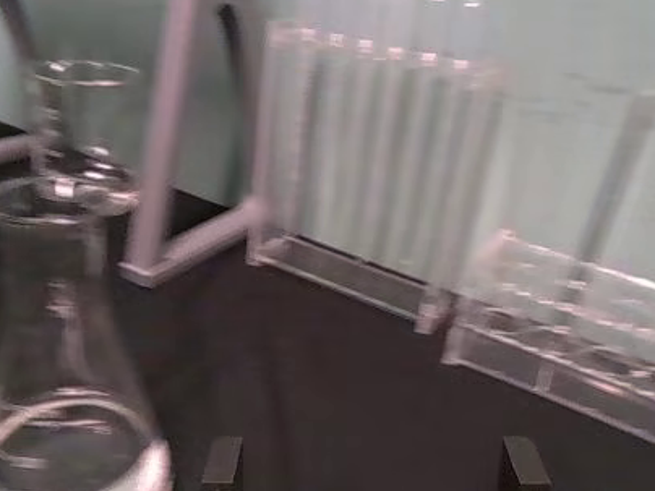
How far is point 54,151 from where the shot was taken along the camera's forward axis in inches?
20.73

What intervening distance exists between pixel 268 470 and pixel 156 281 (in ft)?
0.633

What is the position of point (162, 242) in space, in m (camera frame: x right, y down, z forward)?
(-0.119, -0.002, 0.467)

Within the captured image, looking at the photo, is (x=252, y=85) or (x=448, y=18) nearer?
(x=448, y=18)

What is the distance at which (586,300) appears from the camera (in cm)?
44.4

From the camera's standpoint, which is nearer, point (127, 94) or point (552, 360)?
point (552, 360)

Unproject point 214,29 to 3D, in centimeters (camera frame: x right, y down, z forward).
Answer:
(-9.4, -18.0, 53.7)

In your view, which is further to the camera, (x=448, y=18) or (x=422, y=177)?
(x=422, y=177)

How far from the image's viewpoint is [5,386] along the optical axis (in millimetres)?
233

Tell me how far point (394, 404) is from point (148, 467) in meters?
0.164

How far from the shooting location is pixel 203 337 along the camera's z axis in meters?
0.414

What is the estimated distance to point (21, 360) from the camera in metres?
0.229

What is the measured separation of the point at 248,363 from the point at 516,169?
23.1 cm

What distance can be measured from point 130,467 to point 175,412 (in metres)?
0.100

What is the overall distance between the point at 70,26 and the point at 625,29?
1.710 ft

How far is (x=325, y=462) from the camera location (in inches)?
12.93

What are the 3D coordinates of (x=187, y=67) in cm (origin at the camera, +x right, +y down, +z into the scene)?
(-9.3, -11.9, 42.9)

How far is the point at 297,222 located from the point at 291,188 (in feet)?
0.179

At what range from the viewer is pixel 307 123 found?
526 millimetres

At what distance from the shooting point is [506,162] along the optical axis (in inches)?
17.95

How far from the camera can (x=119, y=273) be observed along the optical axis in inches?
18.69
